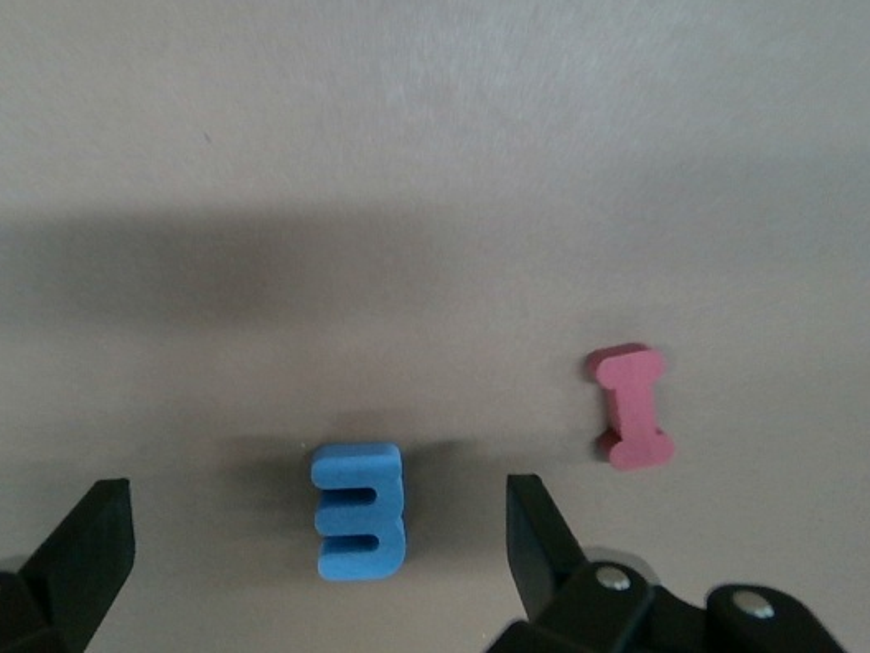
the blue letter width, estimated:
2.3cm
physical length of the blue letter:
3.6cm
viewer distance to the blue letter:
16.6cm
